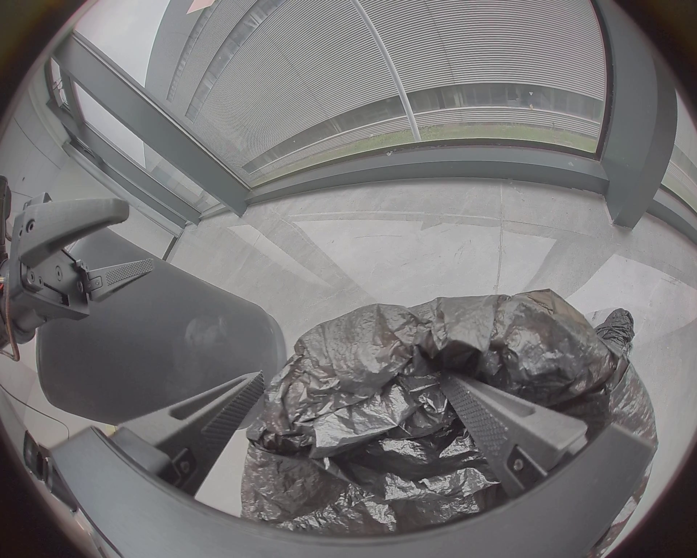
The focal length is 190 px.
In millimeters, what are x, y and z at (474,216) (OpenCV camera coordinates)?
(247, -125, 319)

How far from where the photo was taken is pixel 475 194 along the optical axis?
33.6cm

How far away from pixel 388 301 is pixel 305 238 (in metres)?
0.328

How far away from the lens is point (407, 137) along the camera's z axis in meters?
0.407

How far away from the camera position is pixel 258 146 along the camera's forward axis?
60.0 cm

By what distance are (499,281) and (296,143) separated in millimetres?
694

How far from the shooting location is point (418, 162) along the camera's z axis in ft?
1.282

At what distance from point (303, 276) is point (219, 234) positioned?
0.991 meters

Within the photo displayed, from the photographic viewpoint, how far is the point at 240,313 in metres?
0.329

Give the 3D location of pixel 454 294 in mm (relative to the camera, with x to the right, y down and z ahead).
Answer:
(174, 24, 285)

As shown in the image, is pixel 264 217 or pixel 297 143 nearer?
pixel 297 143

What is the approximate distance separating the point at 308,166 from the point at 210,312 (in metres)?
0.619

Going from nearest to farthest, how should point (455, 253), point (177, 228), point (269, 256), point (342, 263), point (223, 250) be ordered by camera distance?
point (455, 253), point (342, 263), point (269, 256), point (223, 250), point (177, 228)

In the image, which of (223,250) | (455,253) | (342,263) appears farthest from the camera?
(223,250)

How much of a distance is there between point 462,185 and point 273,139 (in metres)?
0.633

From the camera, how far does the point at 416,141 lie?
406 mm

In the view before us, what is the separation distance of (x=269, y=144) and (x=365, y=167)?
0.410m

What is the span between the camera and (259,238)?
2.328ft

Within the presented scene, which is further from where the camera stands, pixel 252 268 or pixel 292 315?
pixel 252 268

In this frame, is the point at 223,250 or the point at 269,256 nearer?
the point at 269,256

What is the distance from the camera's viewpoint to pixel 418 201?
15.79 inches

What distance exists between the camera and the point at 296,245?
0.553 meters

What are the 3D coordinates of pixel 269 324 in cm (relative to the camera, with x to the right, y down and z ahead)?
(-17.8, 10.0, 40.0)
